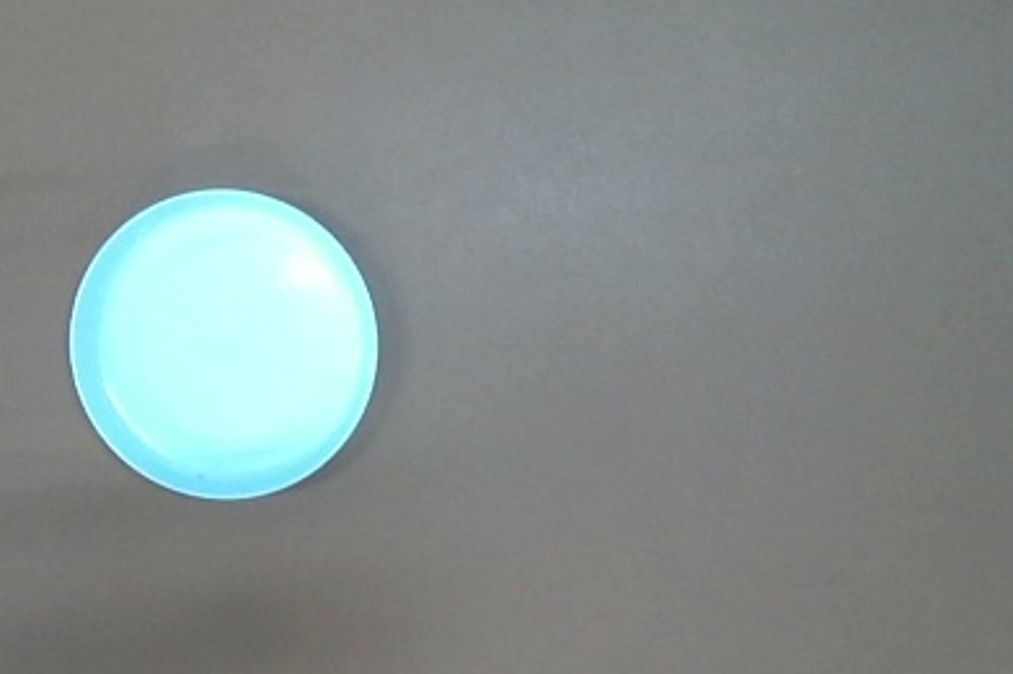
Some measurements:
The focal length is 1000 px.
**Question:** need width of the light blue plate
**Answer:** approx. 184 millimetres

